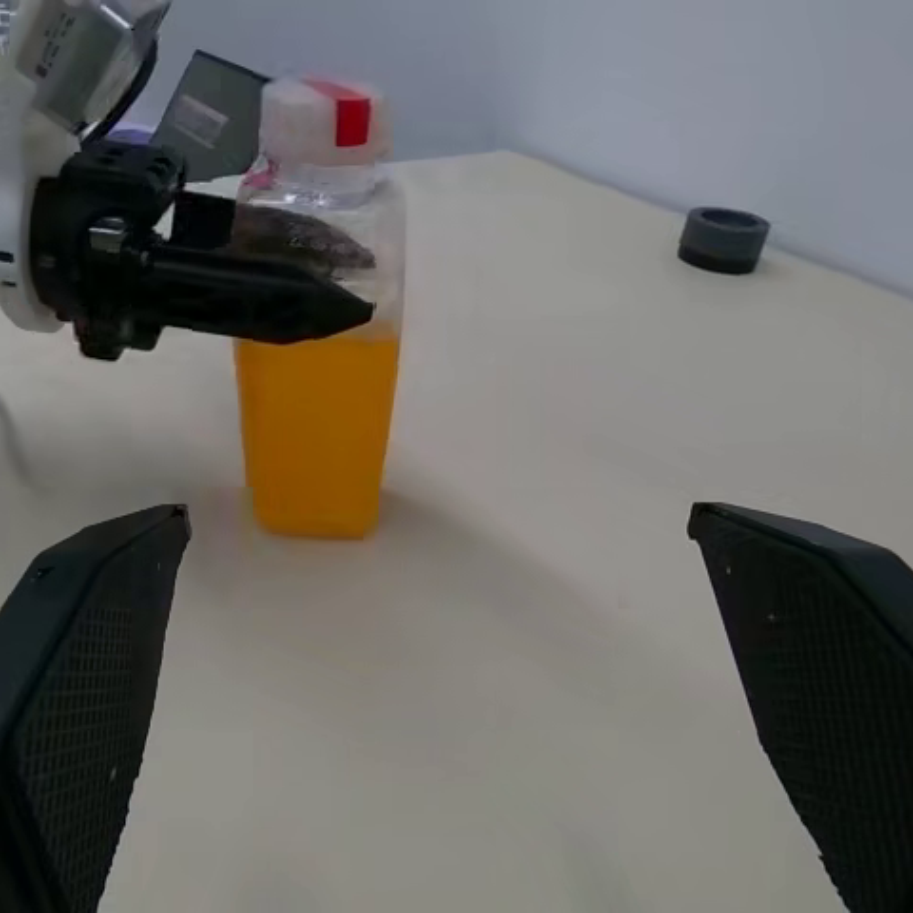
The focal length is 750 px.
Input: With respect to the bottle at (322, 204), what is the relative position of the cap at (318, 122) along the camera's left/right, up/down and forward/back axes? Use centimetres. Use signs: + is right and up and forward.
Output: (-0.1, 2.4, -0.8)
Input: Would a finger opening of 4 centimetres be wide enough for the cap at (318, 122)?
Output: yep
